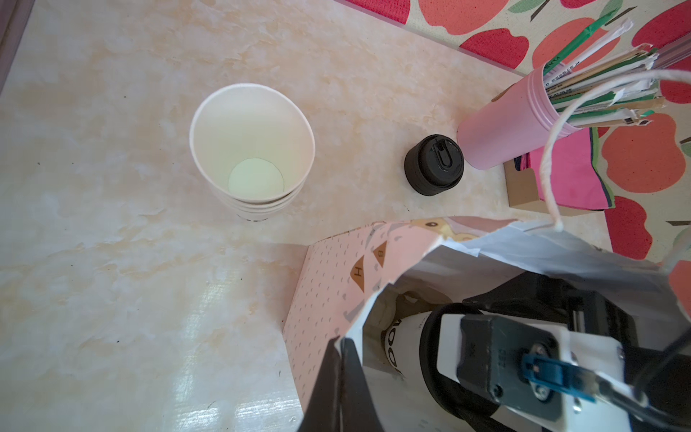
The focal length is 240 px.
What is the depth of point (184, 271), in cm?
28.2
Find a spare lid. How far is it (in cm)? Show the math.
Position in the image: (433, 164)
Edges: (406, 177), (462, 152)
Span in the image = sqrt((462 - 406)**2 + (177 - 152)**2) = 61 px
Actual span ~ 9.5 cm
Depth = focal length * actual span / span in the image = 240 * 9.5 / 61 = 37.4 cm
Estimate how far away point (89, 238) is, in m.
0.259
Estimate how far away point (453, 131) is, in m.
0.478
